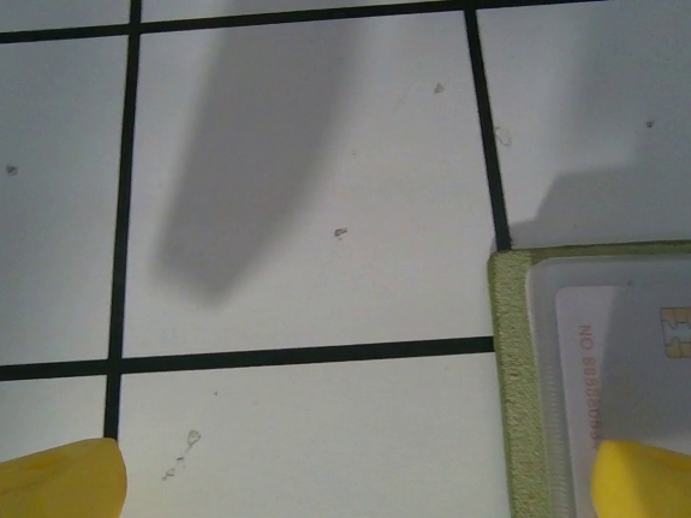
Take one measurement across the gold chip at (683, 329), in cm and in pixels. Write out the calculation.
True span: about 1.2 cm
Endpoints: (681, 307), (687, 357)
Apparent span = sqrt((687 - 681)^2 + (357 - 307)^2) = 50 px
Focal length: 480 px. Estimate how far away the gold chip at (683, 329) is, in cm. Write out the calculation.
Depth = focal length * true span / apparent span = 480 * 1.2 / 50 = 11.5 cm
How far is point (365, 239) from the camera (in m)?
0.123
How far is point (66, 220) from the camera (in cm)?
12.7
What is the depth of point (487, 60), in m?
0.135
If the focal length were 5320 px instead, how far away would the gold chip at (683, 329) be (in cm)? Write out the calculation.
Depth = focal length * true span / apparent span = 5320 * 1.2 / 50 = 127.7 cm
